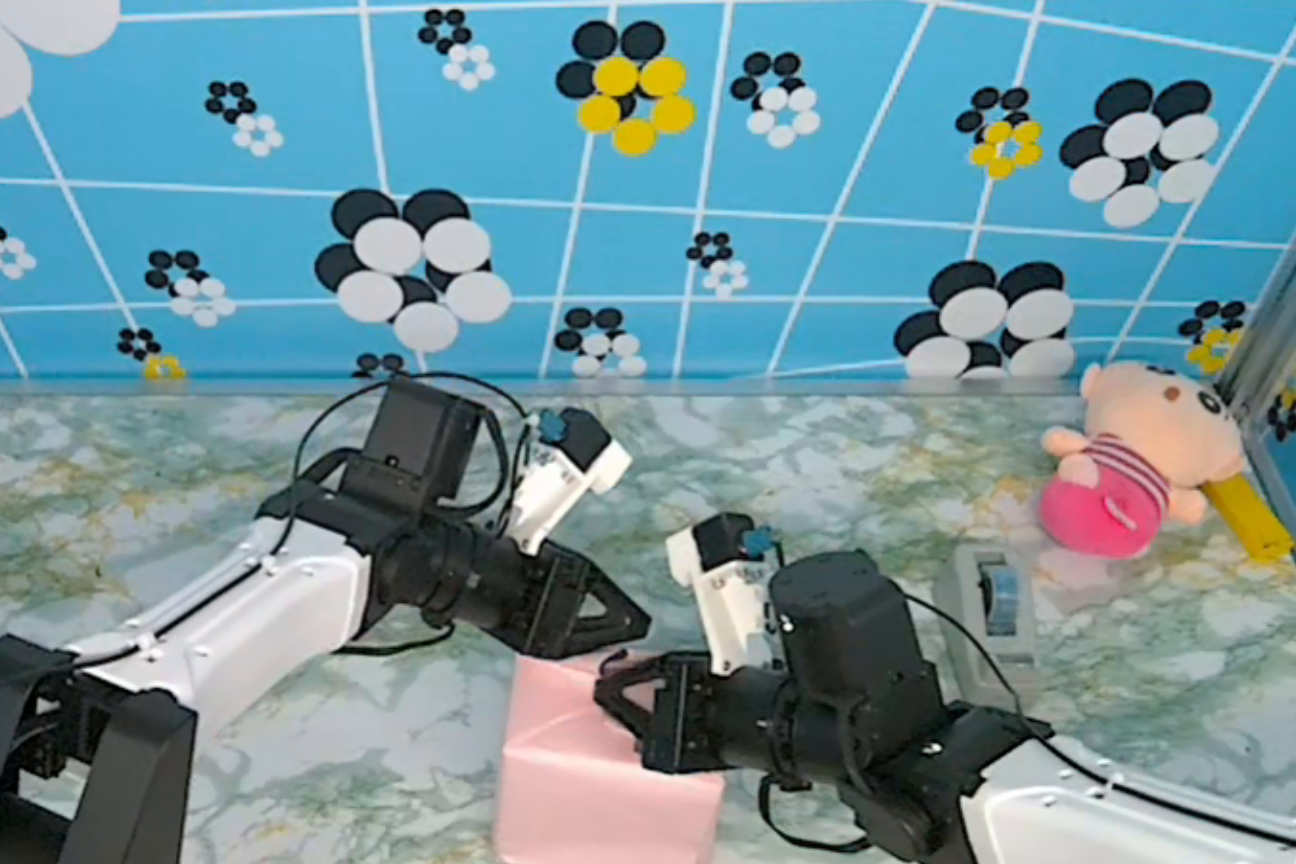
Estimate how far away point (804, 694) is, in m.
0.729
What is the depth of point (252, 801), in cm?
98.5
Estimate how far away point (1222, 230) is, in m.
1.137
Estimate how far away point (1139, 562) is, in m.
1.106
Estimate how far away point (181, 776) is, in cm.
54.7
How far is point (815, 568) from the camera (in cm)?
73.4
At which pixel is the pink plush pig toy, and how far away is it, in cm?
(1149, 447), 109.5 cm
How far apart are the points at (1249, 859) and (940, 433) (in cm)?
70.8
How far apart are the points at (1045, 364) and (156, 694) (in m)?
0.959
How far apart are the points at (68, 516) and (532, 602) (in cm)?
48.6
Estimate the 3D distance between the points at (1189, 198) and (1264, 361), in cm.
18.2
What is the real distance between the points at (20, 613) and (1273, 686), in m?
0.940
